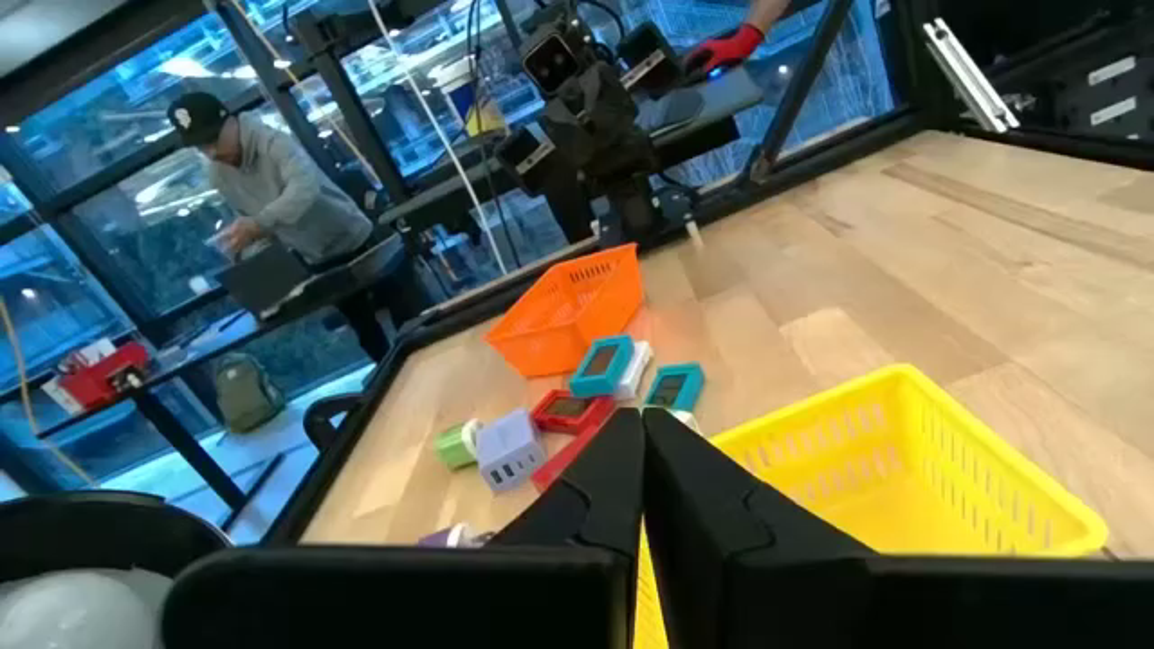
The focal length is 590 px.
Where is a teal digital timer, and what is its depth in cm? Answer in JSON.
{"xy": [595, 379], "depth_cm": 44.0}
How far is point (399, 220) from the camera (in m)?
1.211
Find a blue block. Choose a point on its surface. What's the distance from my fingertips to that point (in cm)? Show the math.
Where the fingertips would meet: at (636, 432), depth ~ 11.0 cm
Blue block: at (511, 451), depth ~ 41.5 cm
Forward = object depth - fingertip depth = 41.5 - 11.0 = 30.5 cm
Right of the fingertips ~ -6.1 cm
Down from the fingertips ~ 6.7 cm
Straight-line distance = sqrt(forward**2 + right**2 + down**2) = sqrt(30.5**2 + (-6.1)**2 + 6.7**2) = 31.8 cm
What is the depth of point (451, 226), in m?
1.246
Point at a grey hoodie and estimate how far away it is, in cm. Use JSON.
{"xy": [278, 188], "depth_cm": 208.8}
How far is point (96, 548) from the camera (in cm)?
25.7
